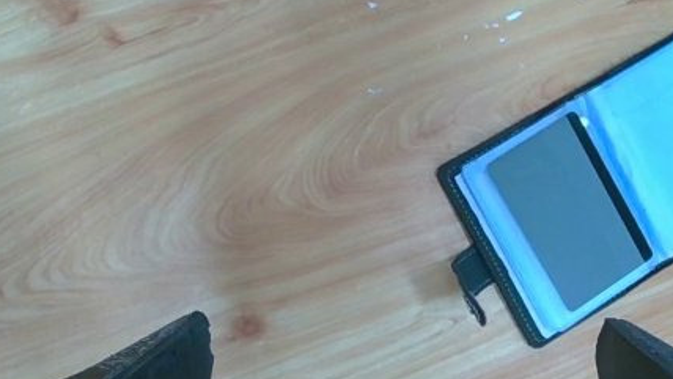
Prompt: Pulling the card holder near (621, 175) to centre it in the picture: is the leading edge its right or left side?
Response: Left

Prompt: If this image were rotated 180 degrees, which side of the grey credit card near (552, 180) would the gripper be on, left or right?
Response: Right

